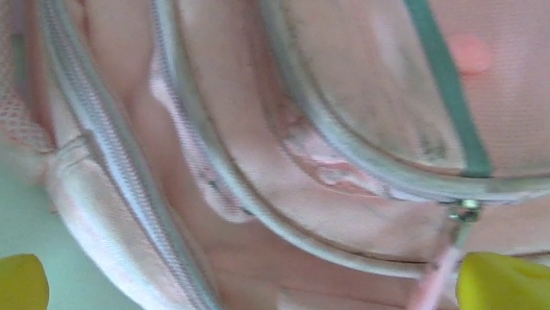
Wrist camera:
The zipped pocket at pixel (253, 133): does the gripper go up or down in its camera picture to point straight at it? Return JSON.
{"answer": "up"}
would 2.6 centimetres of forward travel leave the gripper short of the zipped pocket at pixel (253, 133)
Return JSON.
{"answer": true}
